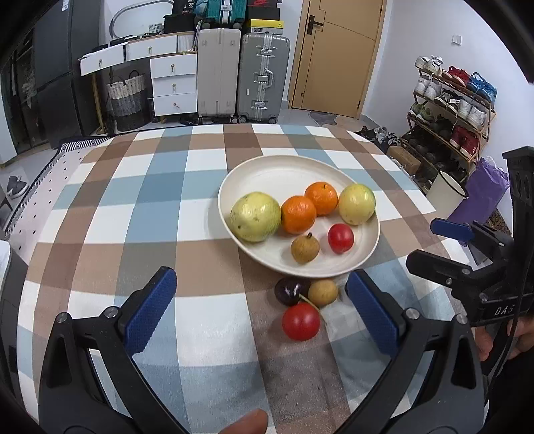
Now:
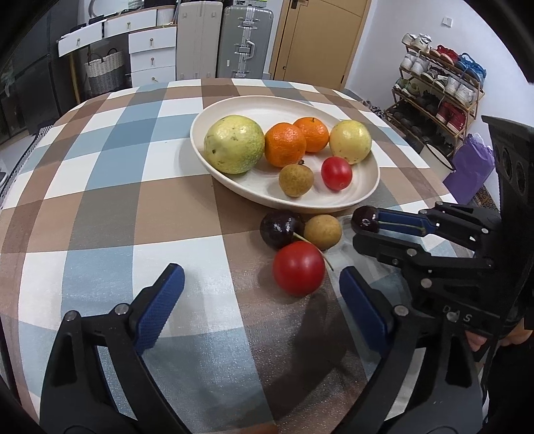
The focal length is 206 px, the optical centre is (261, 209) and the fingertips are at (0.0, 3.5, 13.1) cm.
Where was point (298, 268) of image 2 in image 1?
[300, 324]
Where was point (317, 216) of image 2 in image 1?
[319, 282]
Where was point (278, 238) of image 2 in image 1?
[288, 298]
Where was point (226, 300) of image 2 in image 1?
[245, 342]
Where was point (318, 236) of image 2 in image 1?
[318, 298]
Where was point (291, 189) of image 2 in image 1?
[299, 260]
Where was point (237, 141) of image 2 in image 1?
[258, 221]
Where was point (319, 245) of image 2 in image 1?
[318, 304]
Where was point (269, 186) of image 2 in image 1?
[283, 252]
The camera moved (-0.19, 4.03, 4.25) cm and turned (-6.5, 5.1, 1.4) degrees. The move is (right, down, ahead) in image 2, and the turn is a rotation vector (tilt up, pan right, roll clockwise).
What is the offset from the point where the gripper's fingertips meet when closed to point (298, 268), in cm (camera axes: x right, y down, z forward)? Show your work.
Same point in image 1: (300, 324)
Lens distortion: too large to triangulate
Estimated depth ≈ 11.1 cm
Right of the camera ≈ 2.1 cm
Down from the camera ≈ 3.3 cm
From the fingertips = (right, down, depth) − fingertips = (2.1, 3.3, 11.1) − (0.0, 3.5, 13.1) = (2.1, -0.2, -2.0) cm
Would the fingertips close on that exact spot? maybe
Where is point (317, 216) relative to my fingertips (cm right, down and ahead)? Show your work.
Same point in image 1: (319, 282)
Lens distortion: too large to triangulate
Estimated depth ≈ 14.4 cm
Right of the camera = (x − centre x) × depth / focal length = (317 − 261) × 14.4 / 206 = 3.9 cm
Down from the camera = (y − centre y) × depth / focal length = (216 − 209) × 14.4 / 206 = 0.5 cm
From the fingertips = (right, down, depth) − fingertips = (3.9, 0.5, 14.4) − (0.0, 3.5, 13.1) = (3.9, -3.0, 1.3) cm
Would the fingertips close on that exact spot? no
